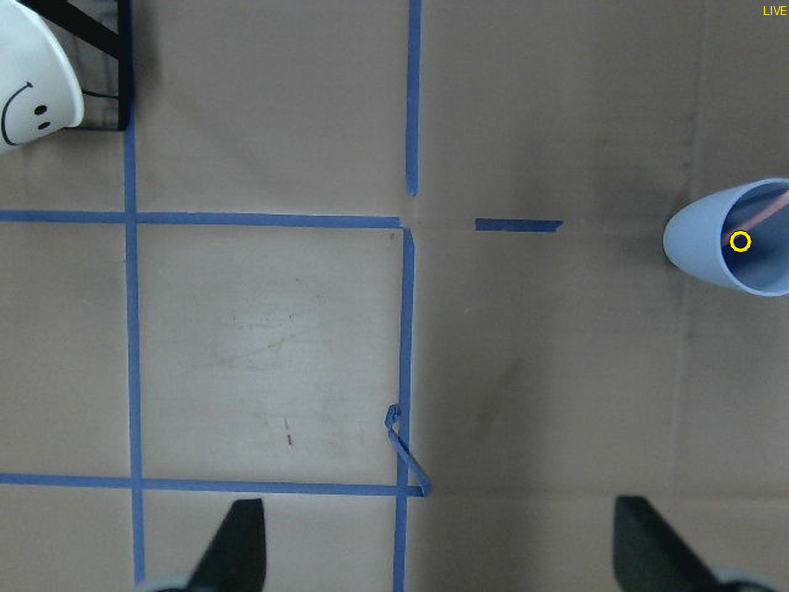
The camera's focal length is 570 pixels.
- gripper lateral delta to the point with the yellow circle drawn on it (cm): right 26.9
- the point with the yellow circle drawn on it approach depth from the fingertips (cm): 31.5
